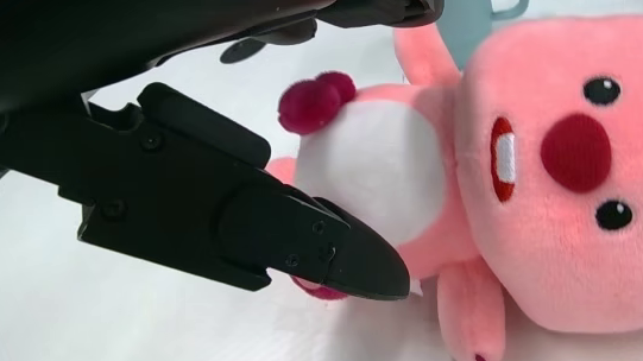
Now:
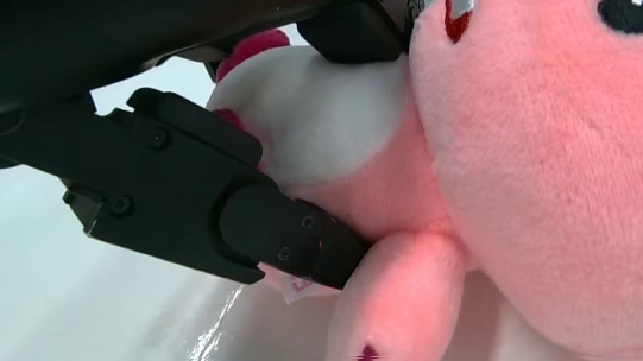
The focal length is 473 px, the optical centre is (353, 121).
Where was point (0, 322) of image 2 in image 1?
[178, 332]
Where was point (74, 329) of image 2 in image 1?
[236, 329]
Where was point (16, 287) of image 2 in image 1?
[177, 309]
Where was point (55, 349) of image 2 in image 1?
[228, 343]
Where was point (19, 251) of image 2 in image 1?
[166, 284]
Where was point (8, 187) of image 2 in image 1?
hidden
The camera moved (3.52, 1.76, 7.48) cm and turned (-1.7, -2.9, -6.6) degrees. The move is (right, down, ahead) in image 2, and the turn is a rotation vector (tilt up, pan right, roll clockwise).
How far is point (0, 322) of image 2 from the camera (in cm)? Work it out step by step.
Match in image 1: (178, 332)
Lens distortion: small
With the camera's turn undone = (178, 332) rotated by (1.7, 2.9, 6.6) degrees = (185, 292)
Disparity in x = 185 − 0 = 185 px
Pixels from centre = 185 − 353 = -168 px
Depth = (focal length × move right − pixels from centre × move ahead) / disparity = (473 × 3.52 − (-168) × 7.48) / 185 = (1664.96 − (-1256.64)) / 185 = 2921.6 / 185 = 15.8 cm
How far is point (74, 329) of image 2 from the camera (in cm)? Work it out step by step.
Match in image 1: (236, 329)
Lens distortion: small
With the camera's turn undone = (236, 329) rotated by (1.7, 2.9, 6.6) degrees = (241, 297)
Disparity in x = 241 − 74 = 167 px
Pixels from centre = 241 − 353 = -112 px
Depth = (focal length × move right − pixels from centre × move ahead) / disparity = (473 × 3.52 − (-112) × 7.48) / 167 = (1664.96 − (-837.76)) / 167 = 2502.72 / 167 = 15.0 cm
